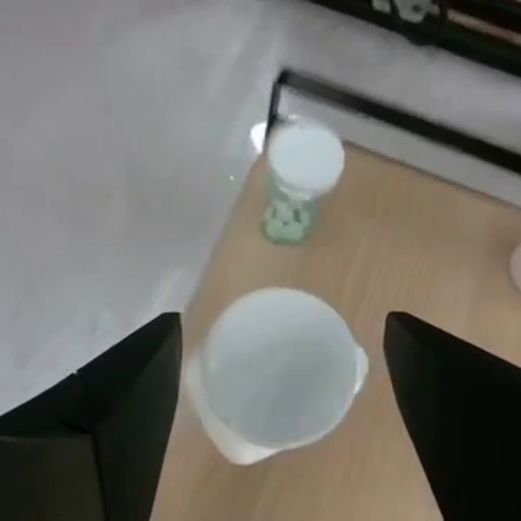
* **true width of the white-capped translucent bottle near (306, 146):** 2.3 cm
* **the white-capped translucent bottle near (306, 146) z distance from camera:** 16.5 cm
